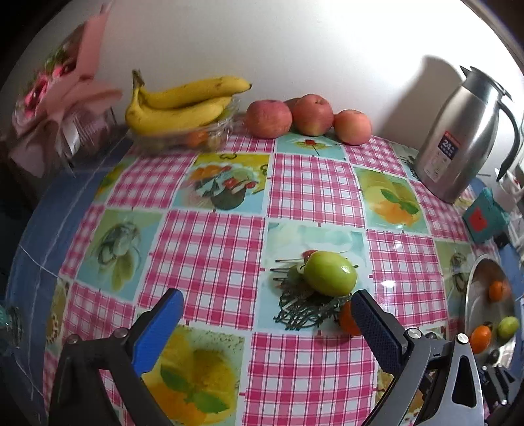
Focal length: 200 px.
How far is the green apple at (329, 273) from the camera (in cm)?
17.7
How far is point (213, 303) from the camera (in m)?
0.179
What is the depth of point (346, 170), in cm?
28.0
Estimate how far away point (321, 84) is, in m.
0.293
